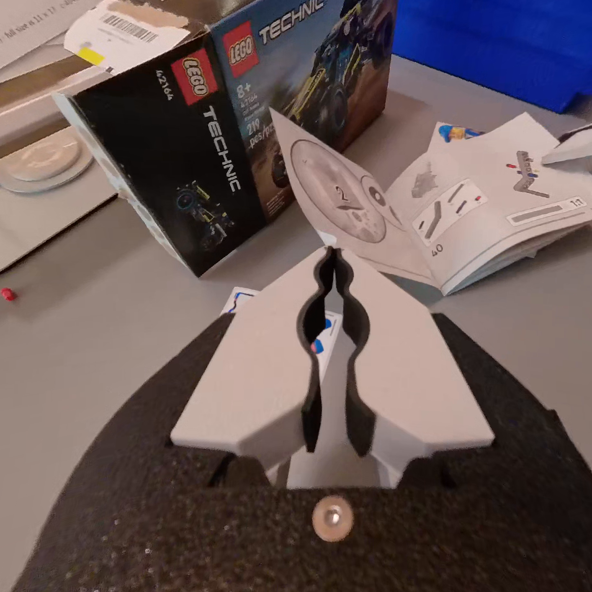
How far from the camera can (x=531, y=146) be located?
9.35 inches

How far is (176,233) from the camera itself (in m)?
0.222

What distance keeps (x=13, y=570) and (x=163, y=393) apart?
0.199 metres

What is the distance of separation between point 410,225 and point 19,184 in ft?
1.113

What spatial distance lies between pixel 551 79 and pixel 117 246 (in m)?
0.429

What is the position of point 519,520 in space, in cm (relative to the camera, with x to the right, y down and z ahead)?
(3.5, 3.5, 5.0)

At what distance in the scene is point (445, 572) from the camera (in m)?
0.044

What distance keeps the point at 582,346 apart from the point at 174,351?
0.274 m

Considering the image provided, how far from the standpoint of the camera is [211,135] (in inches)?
7.60

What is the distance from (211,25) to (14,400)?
247 mm

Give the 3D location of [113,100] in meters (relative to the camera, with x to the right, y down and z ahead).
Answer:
(-0.076, -0.084, 0.152)

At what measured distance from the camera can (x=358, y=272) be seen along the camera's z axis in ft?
0.375

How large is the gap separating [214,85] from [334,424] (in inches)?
7.84

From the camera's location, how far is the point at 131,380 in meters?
0.234

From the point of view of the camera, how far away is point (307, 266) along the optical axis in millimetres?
118

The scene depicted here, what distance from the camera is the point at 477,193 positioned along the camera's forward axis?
8.98 inches

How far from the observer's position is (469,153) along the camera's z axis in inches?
9.92

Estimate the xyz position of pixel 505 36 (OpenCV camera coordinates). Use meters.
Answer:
(0.205, -0.253, 0.297)
